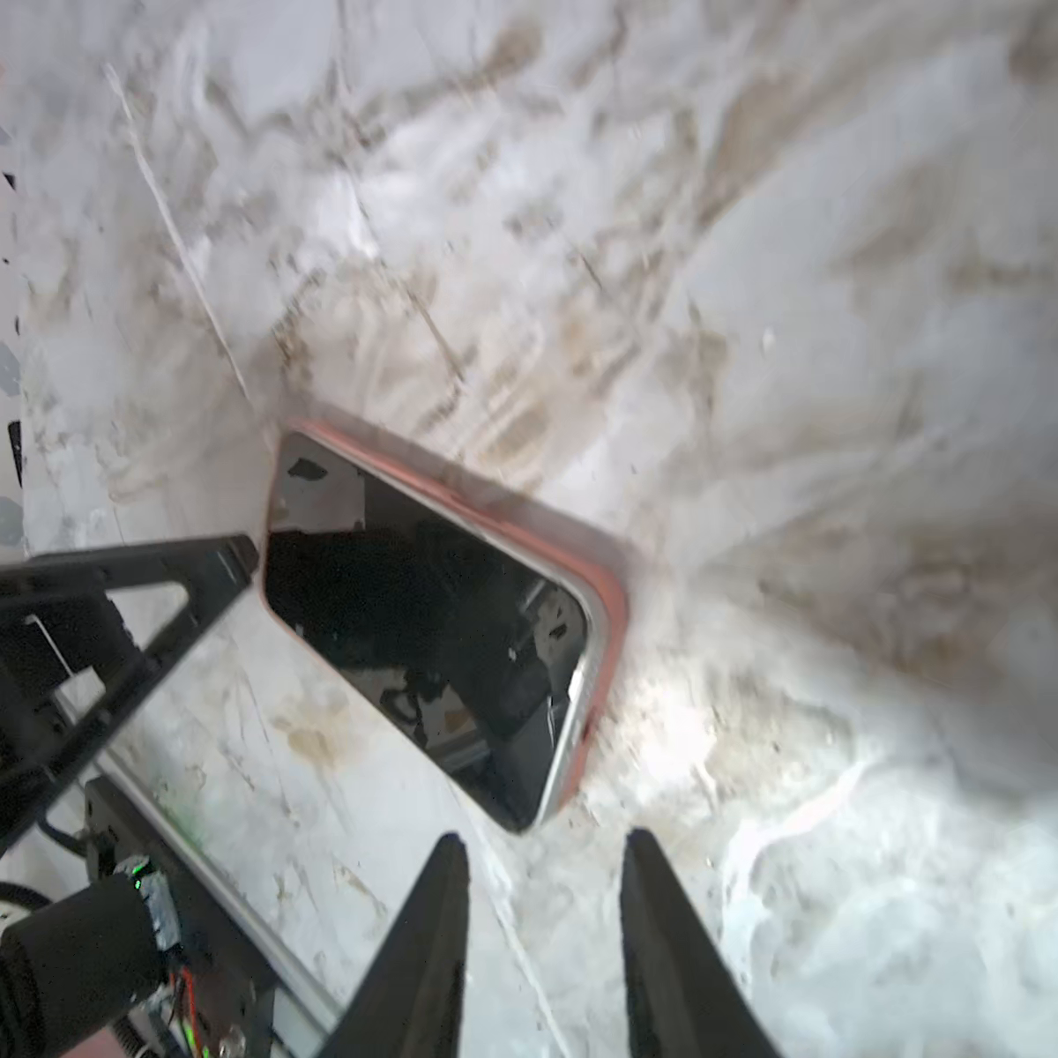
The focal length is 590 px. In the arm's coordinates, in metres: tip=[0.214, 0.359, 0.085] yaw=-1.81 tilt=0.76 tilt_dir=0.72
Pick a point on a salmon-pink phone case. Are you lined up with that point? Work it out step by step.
Salmon-pink phone case: pixel (613, 605)
Spot straight below the gripper: (702, 727)
Gap right in the image: about -0.021 m
Gap up in the image: about 0.028 m
Image right, in the arm's axes = (cos(yaw), sin(yaw)) = (cos(-1.81), sin(-1.81)) = (-0.237, -0.972)
Image up, in the arm's axes = (-sin(yaw), cos(yaw)) = (0.972, -0.237)
Move = gap right * image right + gap up * image up = -0.021 * (-0.237, -0.972) + 0.028 * (0.972, -0.237) = (0.032, 0.014) m
Target = tip + move = (0.214, 0.359) + (0.032, 0.014) = (0.246, 0.373) m
Distance to move = sqrt(0.032^2 + 0.014^2) = 0.035 m
Lined up (within 0.02 m)? 0.035 >= 0.02, so no
